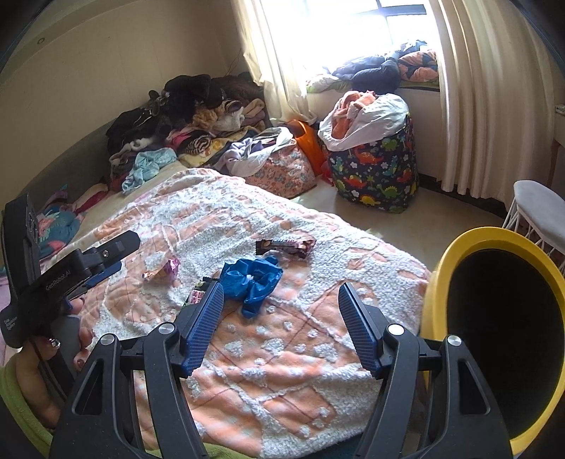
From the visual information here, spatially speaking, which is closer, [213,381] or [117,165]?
[213,381]

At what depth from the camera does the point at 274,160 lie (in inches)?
50.32

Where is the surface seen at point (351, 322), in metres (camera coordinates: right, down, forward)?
(0.033, 0.043, 0.093)

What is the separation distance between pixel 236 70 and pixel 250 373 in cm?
230.0

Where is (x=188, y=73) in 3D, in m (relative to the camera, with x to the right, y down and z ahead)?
(-1.038, -1.759, 1.758)

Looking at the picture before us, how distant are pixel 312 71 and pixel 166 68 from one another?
5.139 ft

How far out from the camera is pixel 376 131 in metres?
0.815

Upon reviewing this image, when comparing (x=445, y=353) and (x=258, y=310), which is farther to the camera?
(x=258, y=310)

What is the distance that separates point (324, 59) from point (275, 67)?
23.66 inches

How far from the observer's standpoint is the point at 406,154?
88.7cm

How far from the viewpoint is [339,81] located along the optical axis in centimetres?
120.1

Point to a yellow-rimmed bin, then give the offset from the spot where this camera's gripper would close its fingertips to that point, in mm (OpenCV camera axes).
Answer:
(459, 247), offset (183, -20, 39)

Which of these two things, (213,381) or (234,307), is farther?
(234,307)

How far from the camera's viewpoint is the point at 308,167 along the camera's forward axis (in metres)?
1.453

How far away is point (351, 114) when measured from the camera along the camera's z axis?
2.874 feet

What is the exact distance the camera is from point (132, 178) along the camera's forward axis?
103.6 cm

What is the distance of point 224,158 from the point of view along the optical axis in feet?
4.449

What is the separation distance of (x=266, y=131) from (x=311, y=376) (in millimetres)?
1607
